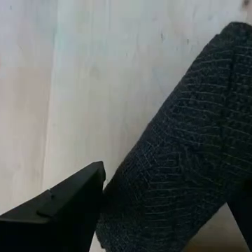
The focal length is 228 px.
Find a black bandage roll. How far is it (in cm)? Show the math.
Location: (214, 133)
Edge pixels: (155, 115), (245, 180)
Size in the image = sqrt((245 - 155)^2 + (180 - 115)^2) = 111 px
Real size: about 3.7 cm
Distance from the camera = focal length * real size / size in the image = 228 * 3.7 / 111 = 7.6 cm
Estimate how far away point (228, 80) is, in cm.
6.6
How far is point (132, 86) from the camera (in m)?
0.096
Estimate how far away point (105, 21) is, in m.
0.091
